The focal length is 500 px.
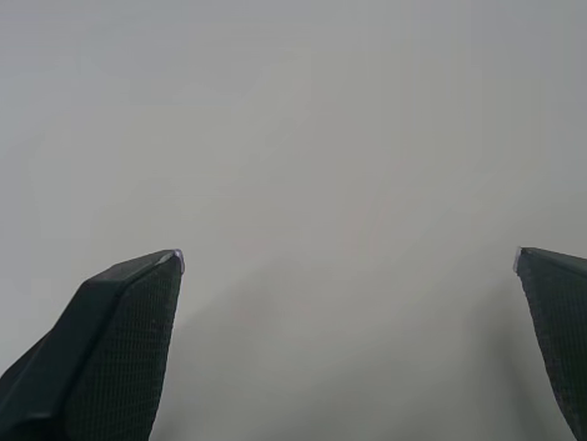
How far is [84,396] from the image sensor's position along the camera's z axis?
6.3 centimetres

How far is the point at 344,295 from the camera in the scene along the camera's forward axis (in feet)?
0.432

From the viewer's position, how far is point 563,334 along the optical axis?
8.3cm

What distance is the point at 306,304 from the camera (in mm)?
131

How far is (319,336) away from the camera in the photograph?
0.125 meters

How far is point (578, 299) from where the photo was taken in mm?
79

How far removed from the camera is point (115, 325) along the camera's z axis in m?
0.070

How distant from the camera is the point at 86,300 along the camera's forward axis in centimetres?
7.2

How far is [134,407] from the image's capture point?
76mm
